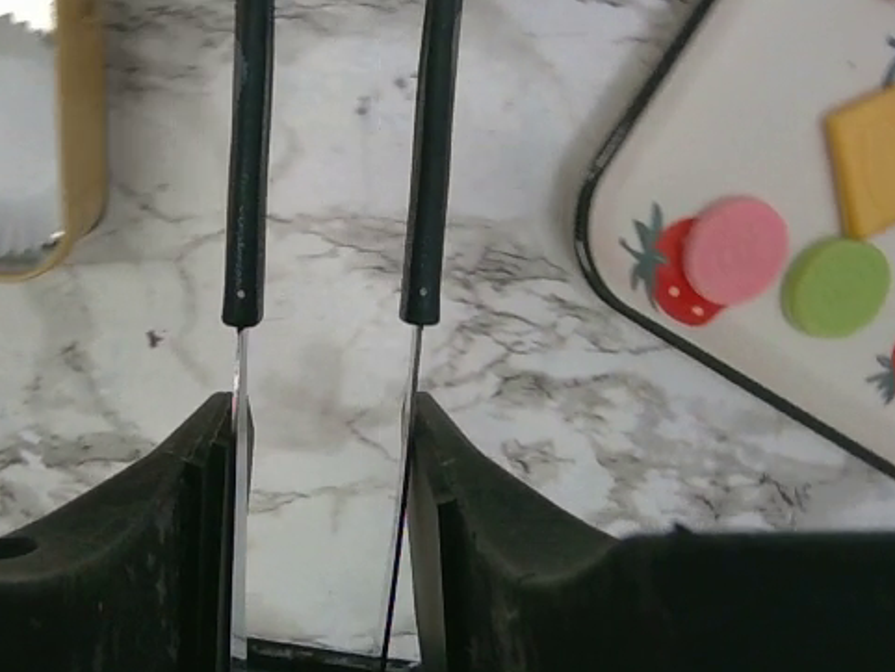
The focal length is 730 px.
How far ahead, along the approach direction, is the strawberry-printed tray at (793, 38) from the gripper fingers?
A. 7.1 inches
B. 14.4 inches
C. 1.7 inches
D. 3.5 inches
A.
How far ahead, along the approach direction, is the pink round at (736, 244) from the gripper fingers?
A. 9.4 inches
B. 5.2 inches
C. 2.9 inches
B.
How far ahead, along the approach direction, is the green round cookie at (840, 281) from the gripper fingers?
A. 1.2 inches
B. 5.0 inches
C. 2.5 inches
B.
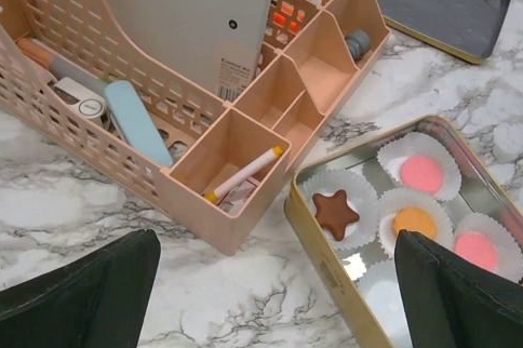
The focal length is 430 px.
How far ahead, along the approach direction, is the pink round cookie at (474, 246) from the gripper fingers?
A. 3.1 inches
B. 5.5 inches
B.
How far ahead, along the approach direction, is the brown star at (335, 214) from the gripper fingers?
A. 28.4 inches
B. 60.3 inches
C. 6.3 inches
D. 13.3 inches
C.
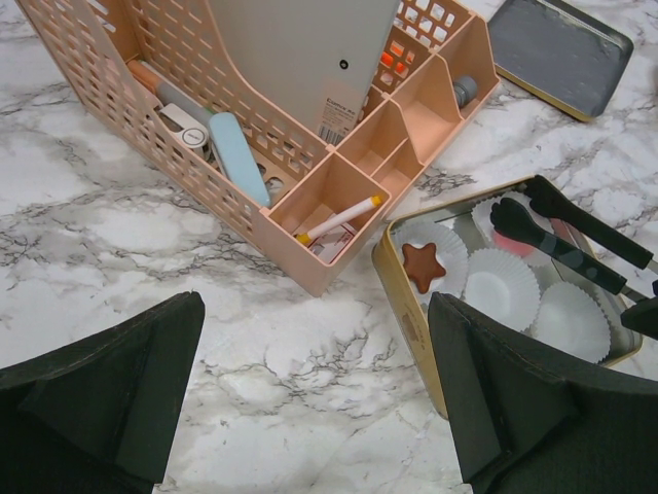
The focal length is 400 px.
How far ahead, along the approach direction, is the brown star cookie at (422, 265) from the gripper fingers?
A. 23.2 inches
B. 12.0 inches
C. 6.2 inches
C.
How far ahead, along the approach direction, is the white paper cup at (501, 285) from the gripper fingers?
A. 0.8 inches
B. 1.6 inches
C. 3.0 inches
D. 5.9 inches
D.
